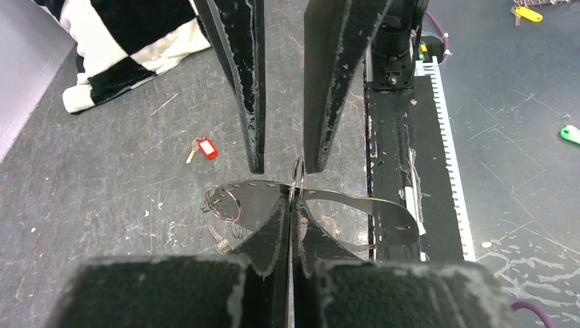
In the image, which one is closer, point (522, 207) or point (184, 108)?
point (522, 207)

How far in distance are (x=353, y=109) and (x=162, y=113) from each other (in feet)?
1.21

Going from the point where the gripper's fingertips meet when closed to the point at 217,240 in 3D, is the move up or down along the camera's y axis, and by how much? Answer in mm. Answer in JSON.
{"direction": "down", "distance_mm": 94}

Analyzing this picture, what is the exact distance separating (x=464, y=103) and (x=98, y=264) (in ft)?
1.83

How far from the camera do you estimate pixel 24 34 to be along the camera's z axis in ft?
2.13

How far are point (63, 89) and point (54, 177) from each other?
238 mm

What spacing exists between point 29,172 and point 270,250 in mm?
682

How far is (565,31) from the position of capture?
1.737 ft

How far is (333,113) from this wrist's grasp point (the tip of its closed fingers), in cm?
6.5

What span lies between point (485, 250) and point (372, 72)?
342 mm

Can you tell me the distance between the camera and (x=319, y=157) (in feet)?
0.35

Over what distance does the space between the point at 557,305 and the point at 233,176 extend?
0.45 meters

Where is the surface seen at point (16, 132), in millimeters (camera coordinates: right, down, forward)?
(-581, -68, 611)

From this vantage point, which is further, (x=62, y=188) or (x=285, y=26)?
(x=285, y=26)

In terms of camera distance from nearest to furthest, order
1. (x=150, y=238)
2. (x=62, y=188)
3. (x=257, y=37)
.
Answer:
(x=257, y=37)
(x=150, y=238)
(x=62, y=188)

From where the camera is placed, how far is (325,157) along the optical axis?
4.30 inches

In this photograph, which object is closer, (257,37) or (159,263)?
(159,263)

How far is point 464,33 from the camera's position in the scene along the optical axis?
56.2cm

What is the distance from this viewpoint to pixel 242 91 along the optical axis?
3.43 inches

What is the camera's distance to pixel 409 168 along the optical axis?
447 millimetres

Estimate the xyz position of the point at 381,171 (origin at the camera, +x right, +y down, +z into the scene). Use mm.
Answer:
(134, 10, 454)

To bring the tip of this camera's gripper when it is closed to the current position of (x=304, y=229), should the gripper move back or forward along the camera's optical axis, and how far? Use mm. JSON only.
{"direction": "back", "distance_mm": 49}

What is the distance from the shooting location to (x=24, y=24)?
0.65 m

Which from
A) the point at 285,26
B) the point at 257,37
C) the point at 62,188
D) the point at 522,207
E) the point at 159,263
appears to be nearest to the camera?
the point at 159,263

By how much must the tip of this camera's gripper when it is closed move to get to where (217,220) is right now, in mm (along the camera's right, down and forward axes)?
(-117, 67, 304)

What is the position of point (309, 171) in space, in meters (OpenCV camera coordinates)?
(0.006, 0.002, 0.113)

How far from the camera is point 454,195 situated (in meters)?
0.42
